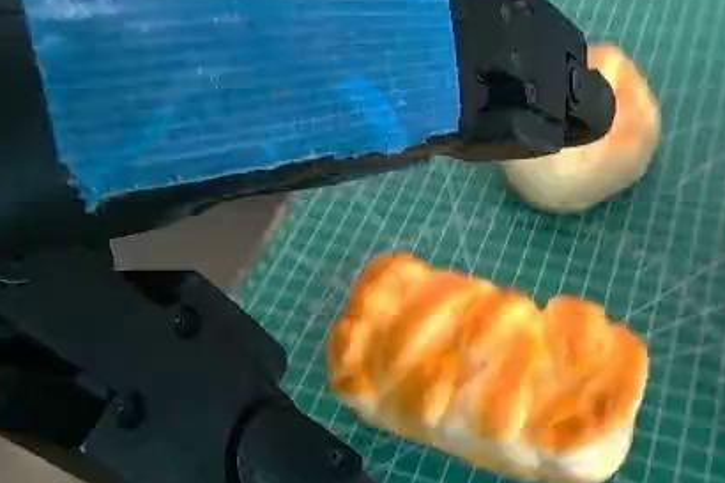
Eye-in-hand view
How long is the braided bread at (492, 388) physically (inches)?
I'd say 4.1 inches.

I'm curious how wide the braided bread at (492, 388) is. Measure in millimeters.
Best guess: 59 millimeters.

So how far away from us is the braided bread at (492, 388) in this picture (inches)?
Close to 8.5 inches.

